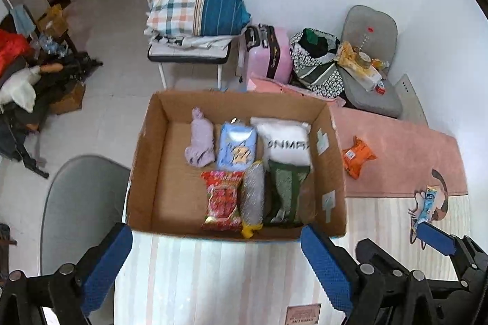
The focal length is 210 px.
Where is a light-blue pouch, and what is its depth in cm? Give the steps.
Location: (237, 139)
Opposite edges: (219, 145), (255, 150)
Size in the image = √((255 − 219)² + (150 − 145)²) = 36 px
Real size ≈ 7.2 cm
Distance = focal length × real size / size in the image = 210 × 7.2 / 36 = 42.0 cm
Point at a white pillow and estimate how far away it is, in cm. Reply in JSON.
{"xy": [283, 137], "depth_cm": 38.4}
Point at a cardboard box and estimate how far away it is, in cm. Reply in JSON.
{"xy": [166, 198], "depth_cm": 41.0}
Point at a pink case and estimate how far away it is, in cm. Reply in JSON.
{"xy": [268, 59], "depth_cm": 92.3}
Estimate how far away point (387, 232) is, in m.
0.365
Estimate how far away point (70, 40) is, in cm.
140.3
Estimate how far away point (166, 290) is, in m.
0.352
